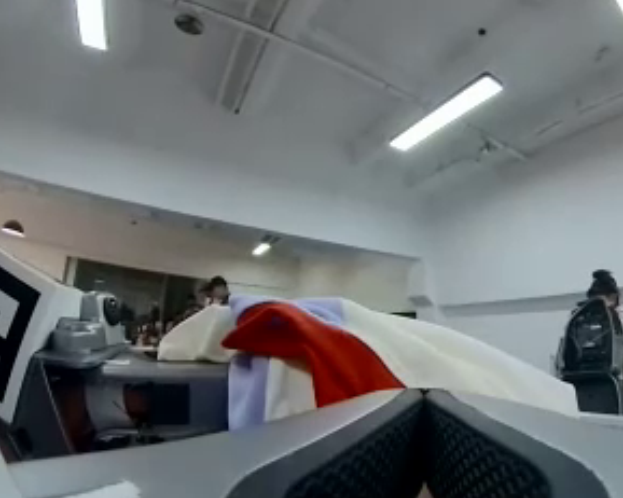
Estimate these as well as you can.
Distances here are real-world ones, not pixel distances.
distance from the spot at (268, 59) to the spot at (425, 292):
3.24 m
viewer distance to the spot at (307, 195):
3.84 m
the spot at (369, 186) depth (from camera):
4.10 m
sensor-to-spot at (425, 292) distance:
4.06 m
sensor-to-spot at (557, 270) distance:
2.49 m
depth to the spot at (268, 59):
2.72 m
